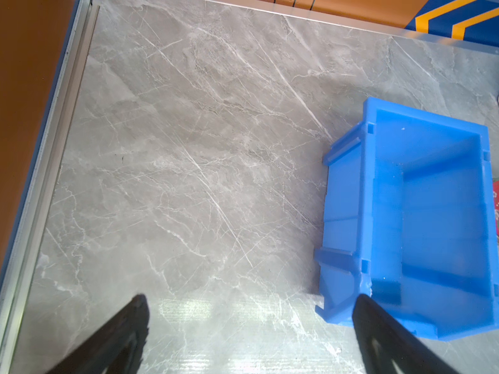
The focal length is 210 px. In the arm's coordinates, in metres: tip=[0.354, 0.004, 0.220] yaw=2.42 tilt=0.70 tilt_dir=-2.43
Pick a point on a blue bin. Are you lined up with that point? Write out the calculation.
Blue bin: pixel (408, 249)
Where the gripper would land if lowered vertically: (233, 261)
Error right in the picture ≈ 0.256 m
Error up in the picture ≈ 0.013 m
Picture right, in the arm's axes = (cos(yaw), sin(yaw)) = (cos(2.42), sin(2.42)) = (-0.751, 0.661)
Picture up, in the arm's axes = (-sin(yaw), cos(yaw)) = (-0.661, -0.751)
Move = error right × picture right + error up × picture up = 0.256 × (-0.751, 0.661) + 0.013 × (-0.661, -0.751) = (-0.201, 0.159) m
Target = tip + move = (0.354, 0.004) + (-0.201, 0.159) = (0.153, 0.163) m
Length of the move = √((-0.201)² + 0.159²) = 0.256 m
Lined up (within 0.02 m)? 0.256 ≥ 0.02, so no
